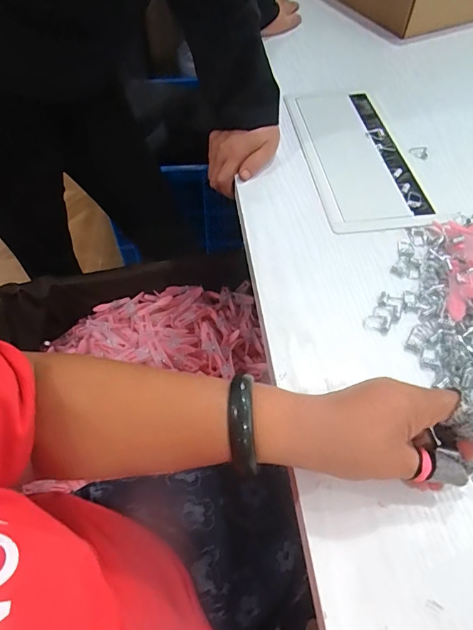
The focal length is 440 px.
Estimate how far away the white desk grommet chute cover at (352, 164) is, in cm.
55.5
